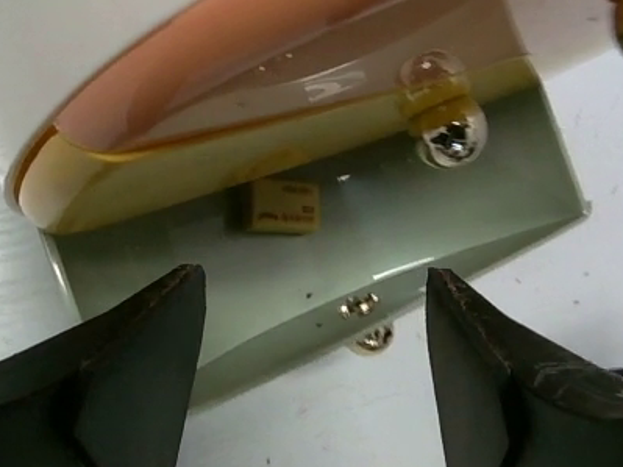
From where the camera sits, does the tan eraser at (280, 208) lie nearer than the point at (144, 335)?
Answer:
no
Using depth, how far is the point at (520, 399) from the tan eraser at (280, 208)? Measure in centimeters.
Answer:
about 20 cm
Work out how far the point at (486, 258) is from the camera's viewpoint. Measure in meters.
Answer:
about 0.27 m
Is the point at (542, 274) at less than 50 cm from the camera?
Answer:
yes
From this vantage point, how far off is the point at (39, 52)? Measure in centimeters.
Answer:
about 9 cm
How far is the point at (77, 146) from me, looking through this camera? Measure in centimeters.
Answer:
about 10 cm
